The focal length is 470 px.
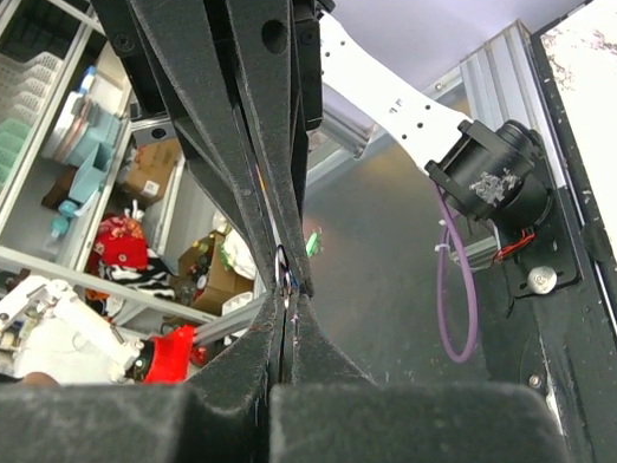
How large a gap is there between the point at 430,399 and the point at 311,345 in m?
0.066

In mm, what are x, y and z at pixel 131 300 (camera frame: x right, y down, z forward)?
(-752, 294, 1965)

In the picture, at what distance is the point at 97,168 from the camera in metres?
2.074

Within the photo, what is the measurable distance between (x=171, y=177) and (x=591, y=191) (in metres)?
2.097

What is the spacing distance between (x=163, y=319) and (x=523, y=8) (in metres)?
2.043

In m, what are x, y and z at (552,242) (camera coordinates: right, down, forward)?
(0.251, 0.012, 0.474)

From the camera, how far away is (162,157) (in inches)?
90.45

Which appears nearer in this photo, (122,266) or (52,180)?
(122,266)

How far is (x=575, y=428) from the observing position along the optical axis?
1.308 ft

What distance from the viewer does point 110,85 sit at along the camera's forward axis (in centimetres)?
228.6

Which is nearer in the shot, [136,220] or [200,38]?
[200,38]

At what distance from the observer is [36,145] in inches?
75.56

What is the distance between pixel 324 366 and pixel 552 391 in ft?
1.379

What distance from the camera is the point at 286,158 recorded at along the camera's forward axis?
141 millimetres

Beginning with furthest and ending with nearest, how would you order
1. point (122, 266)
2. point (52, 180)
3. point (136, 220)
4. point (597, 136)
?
1. point (52, 180)
2. point (136, 220)
3. point (122, 266)
4. point (597, 136)

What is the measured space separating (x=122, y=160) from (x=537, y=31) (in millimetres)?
1940

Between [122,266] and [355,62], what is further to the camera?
[122,266]

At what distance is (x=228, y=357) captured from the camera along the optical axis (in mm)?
91

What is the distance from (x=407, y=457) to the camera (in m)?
0.030

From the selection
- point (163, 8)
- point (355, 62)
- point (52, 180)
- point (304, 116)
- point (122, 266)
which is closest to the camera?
point (163, 8)

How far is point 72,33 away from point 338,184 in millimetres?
2200

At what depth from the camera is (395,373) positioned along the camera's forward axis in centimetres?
57.2

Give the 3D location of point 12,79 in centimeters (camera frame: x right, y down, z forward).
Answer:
(-138.2, -70.8, 215.7)
